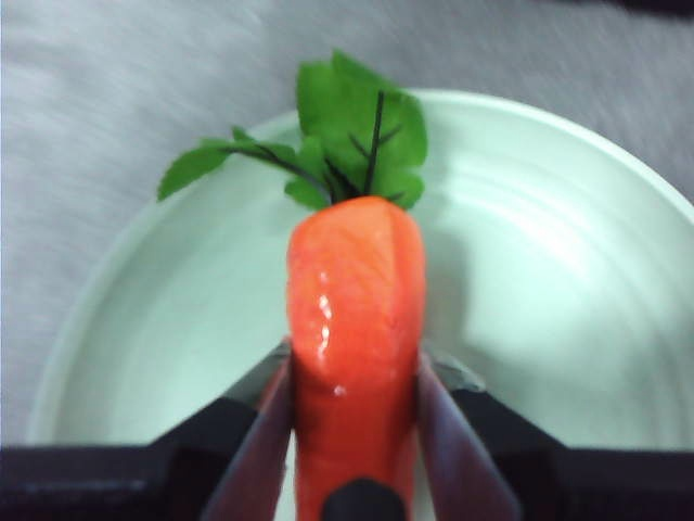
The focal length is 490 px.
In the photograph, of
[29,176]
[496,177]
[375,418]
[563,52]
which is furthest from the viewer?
[29,176]

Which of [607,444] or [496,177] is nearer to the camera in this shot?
[607,444]

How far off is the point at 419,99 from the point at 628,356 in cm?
9.9

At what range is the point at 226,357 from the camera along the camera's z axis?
167mm

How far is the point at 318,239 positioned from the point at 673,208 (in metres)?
0.10

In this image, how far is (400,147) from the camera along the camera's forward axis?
0.15 m

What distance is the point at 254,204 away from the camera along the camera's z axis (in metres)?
0.19

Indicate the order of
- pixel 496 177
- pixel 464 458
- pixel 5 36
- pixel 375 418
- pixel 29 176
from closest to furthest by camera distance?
pixel 464 458
pixel 375 418
pixel 496 177
pixel 29 176
pixel 5 36

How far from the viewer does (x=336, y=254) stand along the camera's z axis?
0.12 m

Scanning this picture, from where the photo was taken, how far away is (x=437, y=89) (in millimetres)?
197

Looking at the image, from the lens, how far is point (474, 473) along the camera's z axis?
0.09 metres

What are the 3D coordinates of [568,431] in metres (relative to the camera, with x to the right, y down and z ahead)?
(0.058, 0.047, 0.134)

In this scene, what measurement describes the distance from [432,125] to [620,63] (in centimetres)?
8.3

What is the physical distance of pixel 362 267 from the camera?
0.12 metres

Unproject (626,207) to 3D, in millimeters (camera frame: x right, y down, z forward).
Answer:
(79, -15, 143)

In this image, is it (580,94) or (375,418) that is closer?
(375,418)

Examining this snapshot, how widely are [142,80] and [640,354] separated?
0.24 m

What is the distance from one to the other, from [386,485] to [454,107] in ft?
0.38

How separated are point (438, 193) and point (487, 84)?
55 millimetres

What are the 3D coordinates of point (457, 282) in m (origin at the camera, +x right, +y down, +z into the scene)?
(0.033, 0.008, 0.159)

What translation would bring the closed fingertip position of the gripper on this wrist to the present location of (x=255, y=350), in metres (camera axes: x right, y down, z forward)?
(-0.034, 0.005, 0.032)

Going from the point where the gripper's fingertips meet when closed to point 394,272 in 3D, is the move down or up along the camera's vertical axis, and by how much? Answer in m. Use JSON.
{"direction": "up", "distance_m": 0.022}

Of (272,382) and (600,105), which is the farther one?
(600,105)

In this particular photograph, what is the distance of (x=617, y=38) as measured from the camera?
191 mm

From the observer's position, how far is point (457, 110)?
160 millimetres

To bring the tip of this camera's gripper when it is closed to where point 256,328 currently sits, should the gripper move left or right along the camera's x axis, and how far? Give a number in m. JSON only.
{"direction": "left", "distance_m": 0.034}

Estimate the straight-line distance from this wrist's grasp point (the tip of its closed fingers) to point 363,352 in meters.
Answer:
0.02
